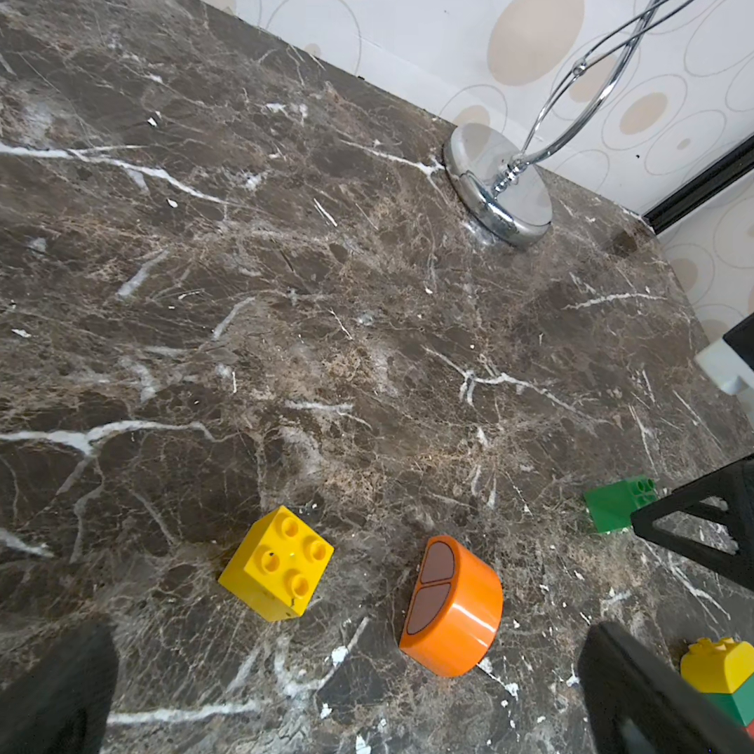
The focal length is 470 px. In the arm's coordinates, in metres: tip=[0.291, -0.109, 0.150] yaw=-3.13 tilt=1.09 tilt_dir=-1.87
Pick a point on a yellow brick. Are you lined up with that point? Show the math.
Yellow brick: at (273, 574)
Where the gripper would land, going straight down: (179, 667)
Error right in the image: about 0.022 m
Error up in the image: about 0.031 m
Image right, in the arm's axes = (cos(yaw), sin(yaw)) = (cos(-3.13), sin(-3.13)) = (-1.000, -0.012)
Image up, in the arm's axes = (-sin(yaw), cos(yaw)) = (0.012, -1.000)
Move = error right * image right + error up * image up = 0.022 * (-1.000, -0.012) + 0.031 * (0.012, -1.000) = (-0.022, -0.031) m
Goal = tip + move = (0.291, -0.109) + (-0.022, -0.031) = (0.269, -0.140) m
Distance to move = sqrt((-0.022)^2 + (-0.031)^2) = 0.038 m
Lined up (within 0.02 m)? 0.038 >= 0.02, so no
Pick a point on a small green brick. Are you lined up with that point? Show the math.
Small green brick: at (628, 495)
Where the gripper would land, going straight down: (179, 667)
Error right in the image: about 0.306 m
Error up in the image: about 0.107 m
Image right, in the arm's axes = (cos(yaw), sin(yaw)) = (cos(-3.13), sin(-3.13)) = (-1.000, -0.012)
Image up, in the arm's axes = (-sin(yaw), cos(yaw)) = (0.012, -1.000)
Move = error right * image right + error up * image up = 0.306 * (-1.000, -0.012) + 0.107 * (0.012, -1.000) = (-0.305, -0.111) m
Goal = tip + move = (0.291, -0.109) + (-0.305, -0.111) = (-0.014, -0.220) m
Distance to move = sqrt((-0.305)^2 + (-0.111)^2) = 0.325 m
Lined up (within 0.02 m)? 0.325 >= 0.02, so no
